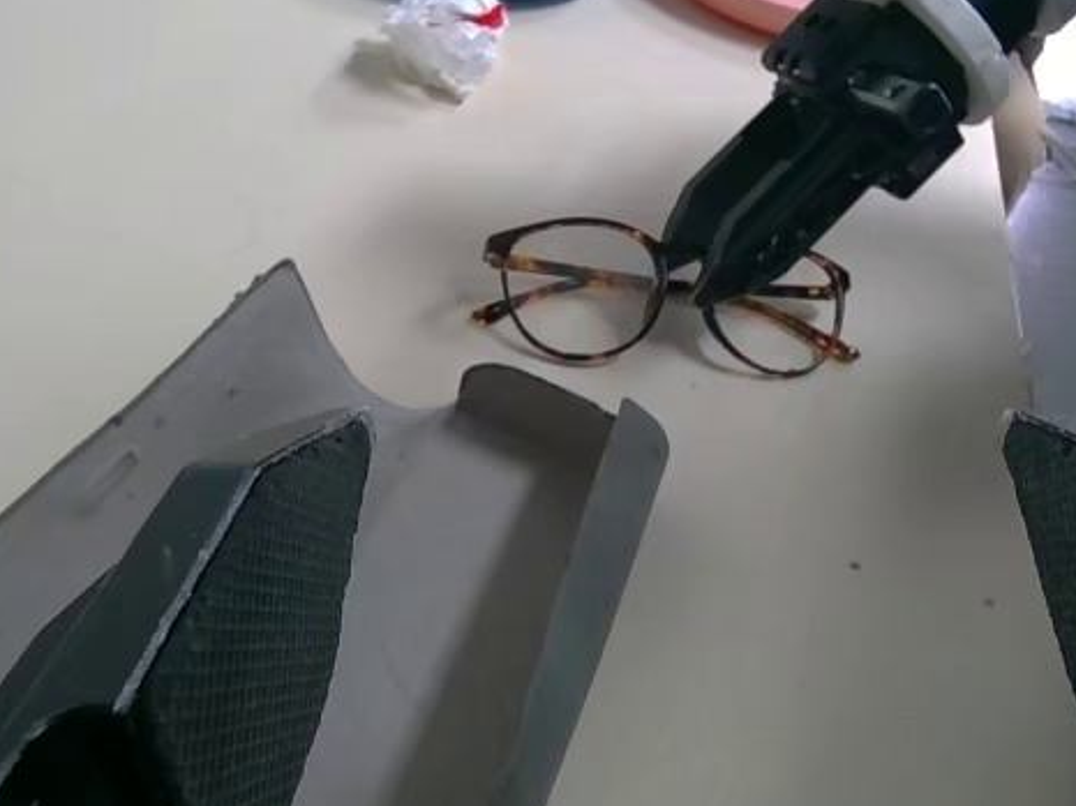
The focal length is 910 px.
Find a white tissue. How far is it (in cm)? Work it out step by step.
Location: (446, 26)
Edges: (397, 65), (504, 14)
Size in the image = √((504 − 397)² + (65 − 14)²) = 119 px
Real size ≈ 5.3 cm
Distance = focal length × real size / size in the image = 910 × 5.3 / 119 = 40.5 cm
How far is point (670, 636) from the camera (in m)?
0.21
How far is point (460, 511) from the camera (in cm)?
23.0
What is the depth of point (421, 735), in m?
0.19
